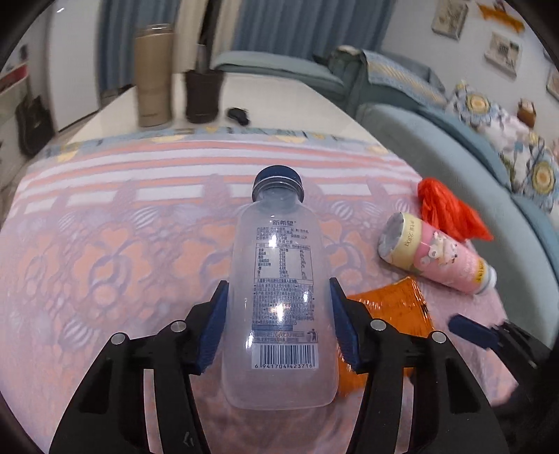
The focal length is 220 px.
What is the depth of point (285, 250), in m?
0.11
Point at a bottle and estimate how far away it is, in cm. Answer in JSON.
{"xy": [280, 363], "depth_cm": 8.1}
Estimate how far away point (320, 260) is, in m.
0.12
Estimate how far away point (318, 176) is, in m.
0.26
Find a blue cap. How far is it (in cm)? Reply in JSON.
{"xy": [274, 175], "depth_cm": 15.6}
